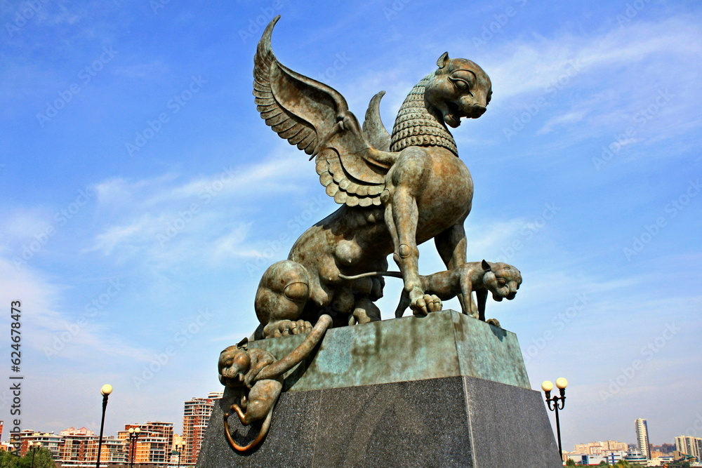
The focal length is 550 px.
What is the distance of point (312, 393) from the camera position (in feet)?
14.9

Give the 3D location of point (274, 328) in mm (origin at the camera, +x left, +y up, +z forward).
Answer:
(752, -929, 5391)

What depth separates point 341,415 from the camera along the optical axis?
4.27 meters

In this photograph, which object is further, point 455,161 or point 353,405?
point 455,161

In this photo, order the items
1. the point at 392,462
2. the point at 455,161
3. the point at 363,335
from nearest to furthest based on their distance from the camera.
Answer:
1. the point at 392,462
2. the point at 363,335
3. the point at 455,161

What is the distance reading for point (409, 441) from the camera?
387 centimetres

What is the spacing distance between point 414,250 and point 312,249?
4.04 ft

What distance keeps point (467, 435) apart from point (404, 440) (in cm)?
47

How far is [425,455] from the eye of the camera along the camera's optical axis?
148 inches

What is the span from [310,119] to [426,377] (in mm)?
3223

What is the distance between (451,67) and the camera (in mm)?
5566

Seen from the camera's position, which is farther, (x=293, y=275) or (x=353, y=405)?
(x=293, y=275)

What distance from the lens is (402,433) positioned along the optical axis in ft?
12.9

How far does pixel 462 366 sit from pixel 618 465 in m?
34.7

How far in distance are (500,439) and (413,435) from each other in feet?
2.20

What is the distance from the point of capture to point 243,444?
464cm

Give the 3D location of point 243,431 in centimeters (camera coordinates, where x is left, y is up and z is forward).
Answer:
(92, -170, 468)

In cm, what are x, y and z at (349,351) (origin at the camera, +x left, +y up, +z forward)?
(1, -98, 457)

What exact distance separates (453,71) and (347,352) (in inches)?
119

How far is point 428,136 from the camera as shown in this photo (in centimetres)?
545

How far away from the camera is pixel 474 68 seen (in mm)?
5594

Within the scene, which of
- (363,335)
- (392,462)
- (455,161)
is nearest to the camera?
(392,462)

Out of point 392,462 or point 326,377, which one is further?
point 326,377
